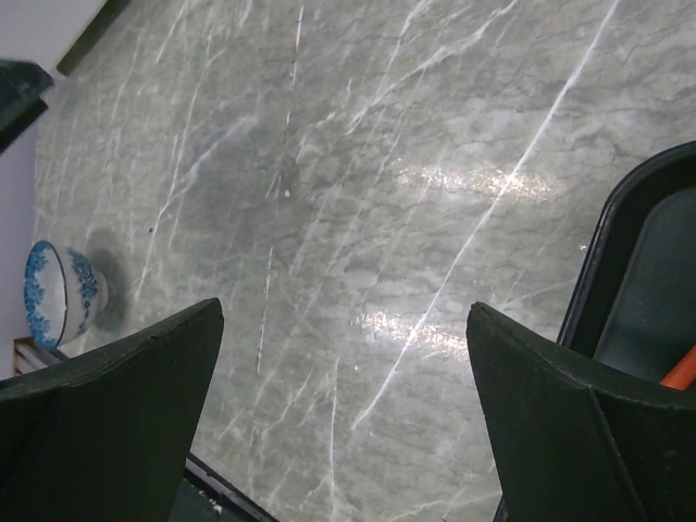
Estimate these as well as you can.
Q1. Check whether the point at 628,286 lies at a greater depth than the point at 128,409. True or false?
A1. True.

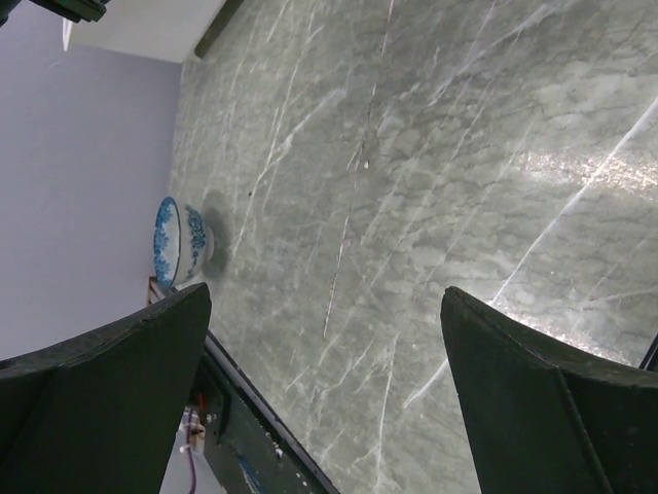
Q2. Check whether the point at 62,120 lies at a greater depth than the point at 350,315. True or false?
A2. True.

